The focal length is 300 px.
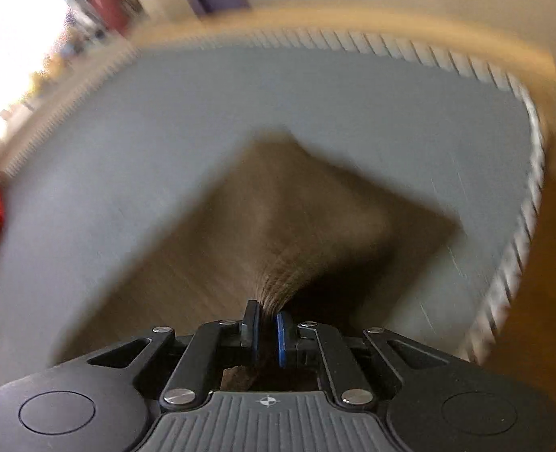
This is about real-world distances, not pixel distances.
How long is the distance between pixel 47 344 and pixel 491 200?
67.2 centimetres

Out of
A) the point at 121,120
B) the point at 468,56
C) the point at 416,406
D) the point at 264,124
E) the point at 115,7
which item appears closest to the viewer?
the point at 416,406

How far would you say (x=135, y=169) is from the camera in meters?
0.541

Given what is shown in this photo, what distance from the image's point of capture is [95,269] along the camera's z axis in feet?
1.420

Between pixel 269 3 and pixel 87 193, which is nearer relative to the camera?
pixel 87 193

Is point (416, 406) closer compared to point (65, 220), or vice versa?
point (416, 406)

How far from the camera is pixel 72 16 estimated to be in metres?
0.985

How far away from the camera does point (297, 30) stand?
0.571 meters

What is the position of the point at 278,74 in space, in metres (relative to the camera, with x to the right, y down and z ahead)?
(0.003, -0.305, 0.554)

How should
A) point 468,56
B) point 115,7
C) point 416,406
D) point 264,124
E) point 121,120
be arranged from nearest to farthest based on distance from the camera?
point 416,406
point 468,56
point 264,124
point 121,120
point 115,7

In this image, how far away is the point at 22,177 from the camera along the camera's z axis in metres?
0.878

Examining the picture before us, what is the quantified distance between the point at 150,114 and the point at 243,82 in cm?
24.9

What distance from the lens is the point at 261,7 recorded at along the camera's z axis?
0.993 meters

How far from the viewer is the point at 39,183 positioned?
2.435ft

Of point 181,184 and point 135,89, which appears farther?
point 135,89

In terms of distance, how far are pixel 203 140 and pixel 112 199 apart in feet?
0.689

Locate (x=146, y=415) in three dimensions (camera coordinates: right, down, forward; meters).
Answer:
(-0.026, 0.038, 0.047)

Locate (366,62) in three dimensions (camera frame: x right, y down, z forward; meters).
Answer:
(0.166, -0.306, 0.487)

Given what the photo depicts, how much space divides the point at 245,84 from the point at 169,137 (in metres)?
0.190

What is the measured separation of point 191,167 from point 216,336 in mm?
428

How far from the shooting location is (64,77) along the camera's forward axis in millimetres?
987

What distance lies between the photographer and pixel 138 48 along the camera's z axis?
1110mm

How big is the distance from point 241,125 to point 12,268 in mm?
699
